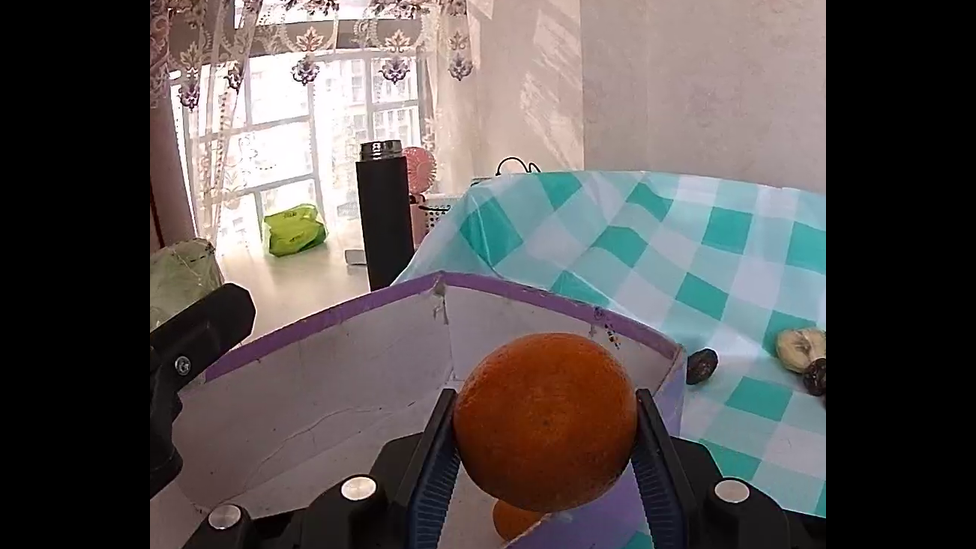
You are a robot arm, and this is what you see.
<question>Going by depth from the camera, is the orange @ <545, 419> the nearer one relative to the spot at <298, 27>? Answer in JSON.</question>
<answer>{"result": true}</answer>
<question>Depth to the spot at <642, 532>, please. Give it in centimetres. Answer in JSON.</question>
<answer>{"result_cm": 26.2}</answer>
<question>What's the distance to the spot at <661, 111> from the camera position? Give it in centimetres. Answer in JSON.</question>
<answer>{"result_cm": 99.5}</answer>
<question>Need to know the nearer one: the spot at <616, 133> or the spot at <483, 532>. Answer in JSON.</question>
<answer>{"result": "spot at <483, 532>"}</answer>
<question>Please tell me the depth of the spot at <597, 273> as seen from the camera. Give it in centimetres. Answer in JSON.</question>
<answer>{"result_cm": 47.2}</answer>
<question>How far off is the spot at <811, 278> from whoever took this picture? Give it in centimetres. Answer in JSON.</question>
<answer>{"result_cm": 44.1}</answer>
